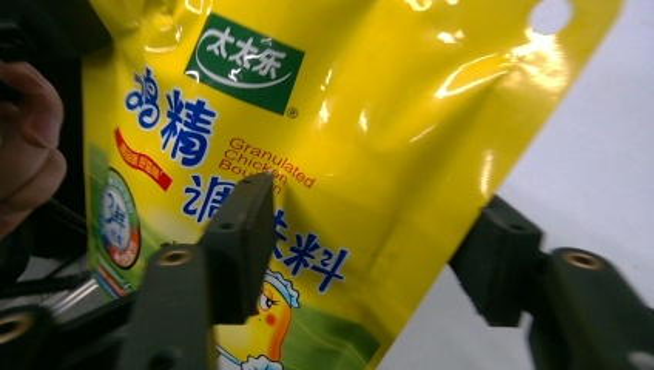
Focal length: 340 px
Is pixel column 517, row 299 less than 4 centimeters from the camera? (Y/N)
N
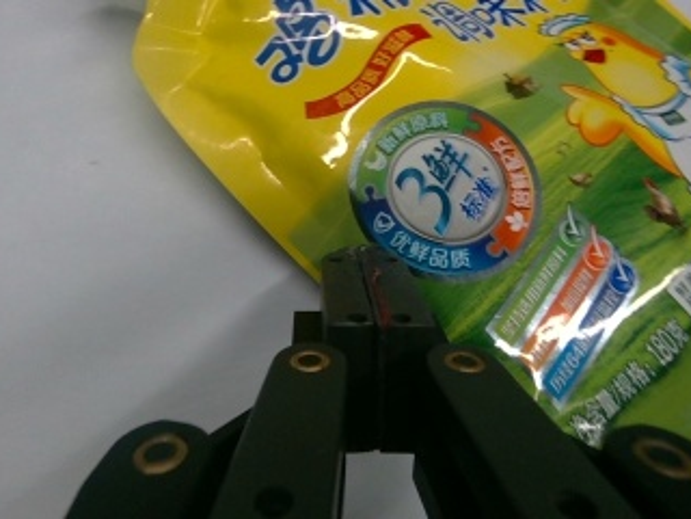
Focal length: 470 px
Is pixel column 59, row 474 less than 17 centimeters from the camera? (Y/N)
Y
